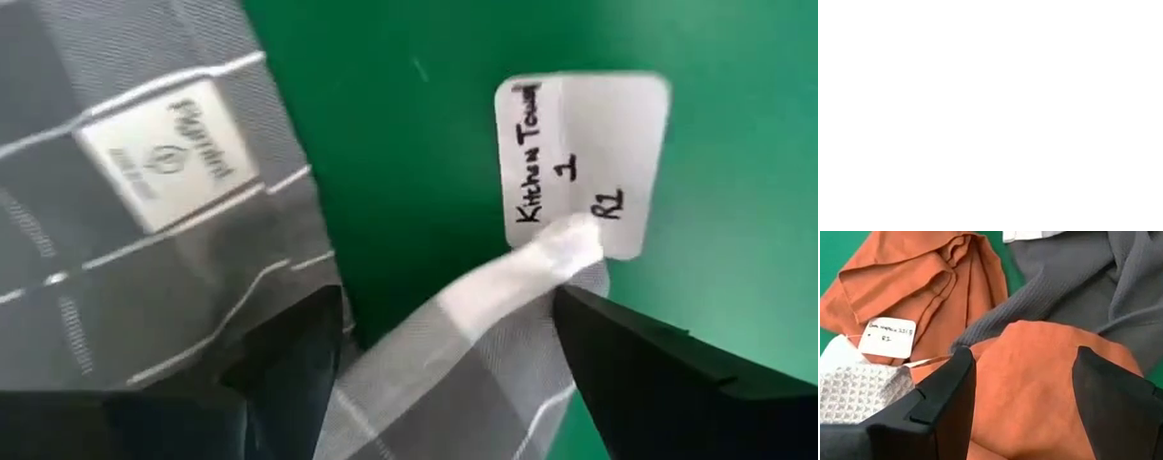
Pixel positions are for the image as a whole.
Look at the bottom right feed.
Aligning with the rust orange towel at (1040,393). Lateral correction? Vertical correction? Give it in centimeters. No need to be exact.

In its own frame, the gripper should go toward the rust orange towel at (1040,393) by 2 centimetres to the right and 6 centimetres down.

From the tips of the fingers, how far forward along the approach axis is the rust orange towel at (1040,393)? Give it in centimeters. No need to be exact.

Along the tool axis, the rust orange towel at (1040,393) sits beyond the tool tip by 6 centimetres.

